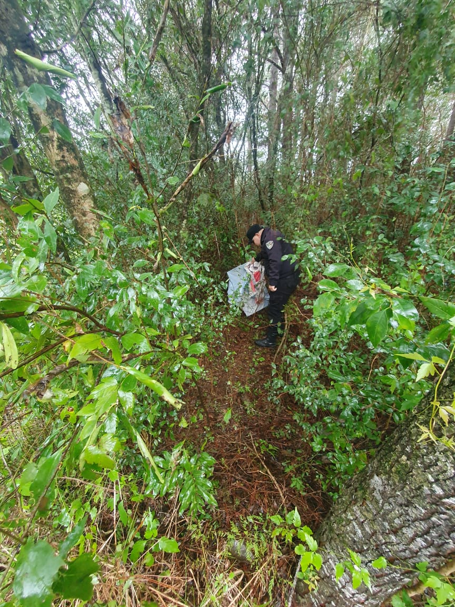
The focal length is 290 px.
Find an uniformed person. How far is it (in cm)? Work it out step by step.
Location: (275, 275)
Edges: (270, 228), (275, 344)
Span in pixels = √((275 - 270)² + (344 - 228)²) = 116 px
True span ≈ 147.1 cm
Depth = focal length × true span / span in pixels = 290 × 147.1 / 116 = 367.8 cm
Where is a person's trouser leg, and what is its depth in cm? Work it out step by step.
Location: (279, 304)
Edges: (268, 340), (288, 276)
Span in pixels = √((288 - 268)² + (340 - 276)²) = 67 px
True span ≈ 85.7 cm
Depth = focal length × true span / span in pixels = 290 × 85.7 / 67 = 370.9 cm
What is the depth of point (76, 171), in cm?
253.2
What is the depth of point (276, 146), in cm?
458.2
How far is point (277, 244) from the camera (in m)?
3.641
